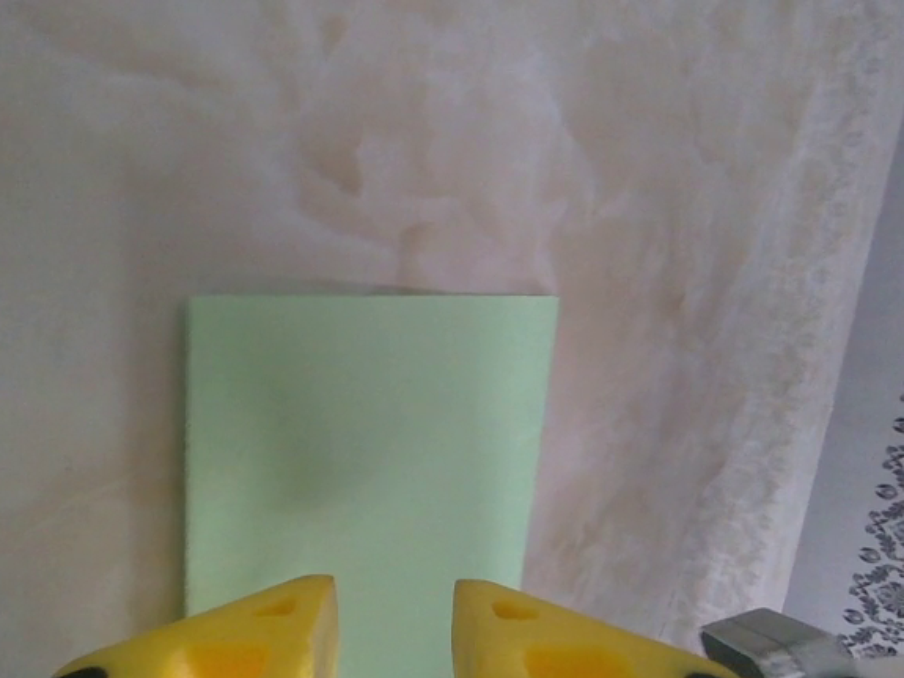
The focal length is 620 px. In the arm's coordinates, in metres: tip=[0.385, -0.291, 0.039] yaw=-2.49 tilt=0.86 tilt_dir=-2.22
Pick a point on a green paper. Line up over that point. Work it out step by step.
Green paper: at (363, 428)
Spot straight below the gripper: (304, 558)
Gap right in the image ≈ 0.014 m
Gap up in the image ≈ 0.020 m
Image right, in the arm's axes = (cos(yaw), sin(yaw)) = (cos(-2.49), sin(-2.49)) = (-0.795, -0.606)
Image up, in the arm's axes = (-sin(yaw), cos(yaw)) = (0.606, -0.795)
Move = gap right · image right + gap up · image up = 0.014 · (-0.795, -0.606) + 0.020 · (0.606, -0.795) = (0.001, -0.024) m
Goal = tip + move = (0.385, -0.291) + (0.001, -0.024) = (0.386, -0.315) m
Distance to move = √(0.001² + (-0.024)²) = 0.024 m
Lined up before the move (within 0.02 m)? 0.024 ≥ 0.02, so no
